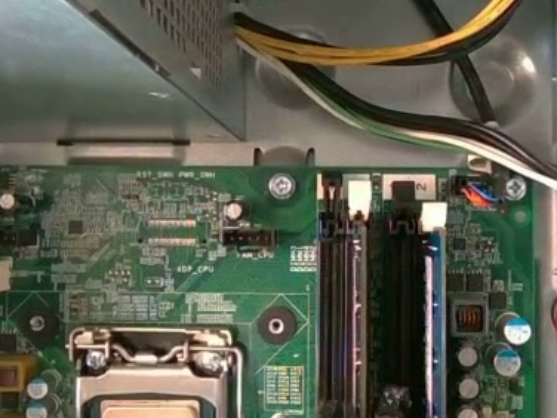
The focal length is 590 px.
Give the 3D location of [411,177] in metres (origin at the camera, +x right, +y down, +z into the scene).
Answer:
(0.039, -0.009, 0.172)

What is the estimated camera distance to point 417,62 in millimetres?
159

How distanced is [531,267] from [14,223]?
16.3cm

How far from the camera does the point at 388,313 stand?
167 mm

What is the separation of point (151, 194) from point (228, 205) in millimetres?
26

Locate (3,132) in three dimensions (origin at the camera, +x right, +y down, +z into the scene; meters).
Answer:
(-0.080, -0.022, 0.178)

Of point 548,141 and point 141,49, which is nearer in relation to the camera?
point 141,49

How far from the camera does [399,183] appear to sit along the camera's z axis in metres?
0.17

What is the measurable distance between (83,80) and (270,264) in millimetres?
93

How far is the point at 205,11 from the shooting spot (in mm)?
133

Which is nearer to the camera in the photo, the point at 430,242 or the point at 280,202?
the point at 430,242

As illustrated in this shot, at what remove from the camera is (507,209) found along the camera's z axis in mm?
178

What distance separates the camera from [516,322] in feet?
0.56

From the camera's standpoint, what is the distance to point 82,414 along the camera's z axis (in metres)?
0.18

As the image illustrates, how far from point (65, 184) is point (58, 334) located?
0.05m

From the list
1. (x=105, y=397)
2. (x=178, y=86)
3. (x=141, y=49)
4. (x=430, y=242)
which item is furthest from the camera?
(x=105, y=397)

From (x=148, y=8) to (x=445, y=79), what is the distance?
12.0cm

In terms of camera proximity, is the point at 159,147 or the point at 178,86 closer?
the point at 178,86

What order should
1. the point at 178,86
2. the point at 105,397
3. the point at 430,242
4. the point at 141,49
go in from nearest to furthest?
1. the point at 141,49
2. the point at 178,86
3. the point at 430,242
4. the point at 105,397

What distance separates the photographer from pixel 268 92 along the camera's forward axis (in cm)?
19.3

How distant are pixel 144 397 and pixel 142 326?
0.070 ft

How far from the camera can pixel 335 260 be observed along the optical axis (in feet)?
0.53

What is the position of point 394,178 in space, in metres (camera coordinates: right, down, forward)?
(0.034, -0.009, 0.171)
